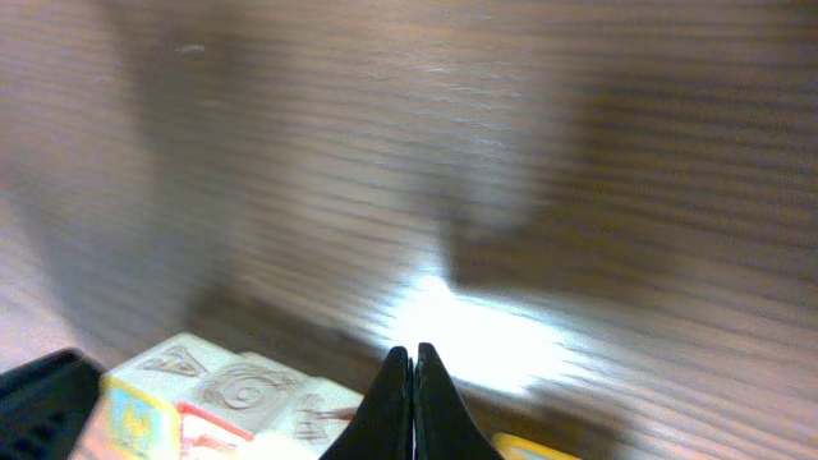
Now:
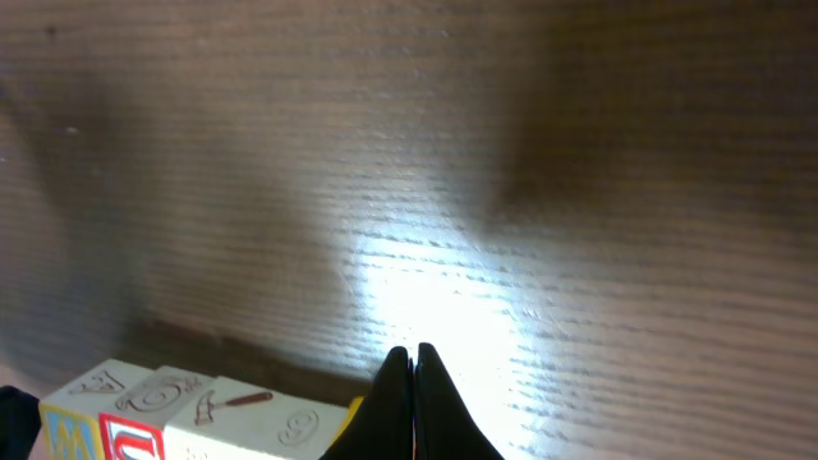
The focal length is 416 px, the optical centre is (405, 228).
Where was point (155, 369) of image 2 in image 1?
[240, 354]
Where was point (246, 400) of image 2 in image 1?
[350, 412]
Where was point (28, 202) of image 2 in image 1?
[122, 131]
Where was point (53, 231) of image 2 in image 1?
[144, 170]
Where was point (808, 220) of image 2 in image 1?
out of view
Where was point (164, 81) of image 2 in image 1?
out of view
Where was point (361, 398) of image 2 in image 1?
[507, 437]
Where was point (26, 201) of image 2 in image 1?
[119, 130]
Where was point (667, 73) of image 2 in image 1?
out of view
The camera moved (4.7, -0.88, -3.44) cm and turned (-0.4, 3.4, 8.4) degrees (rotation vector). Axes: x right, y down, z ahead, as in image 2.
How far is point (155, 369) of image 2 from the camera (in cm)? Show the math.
In image 1: (240, 354)
Lens distortion: small
Without the rotation = (240, 354) rotated by (0.4, -3.4, -8.4) degrees = (232, 379)
Disparity in x = 232 - 155 = 77 px
Pixels from centre = 232 - 405 = -173 px
Depth = (focal length * move right - pixels from centre * move ahead) / disparity = (416 * 4.7 - (-173) * (-3.44)) / 77 = (1955.2 - 595.12) / 77 = 1360.08 / 77 = 17.7 cm
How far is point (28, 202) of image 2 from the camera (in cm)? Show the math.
In image 1: (122, 131)
Lens distortion: small
Without the rotation = (122, 131) rotated by (0.4, -3.4, -8.4) degrees = (72, 170)
Disparity in x = 72 - 28 = 44 px
Pixels from centre = 72 - 405 = -333 px
Depth = (focal length * move right - pixels from centre * move ahead) / disparity = (416 * 4.7 - (-333) * (-3.44)) / 44 = (1955.2 - 1145.52) / 44 = 809.68 / 44 = 18.4 cm
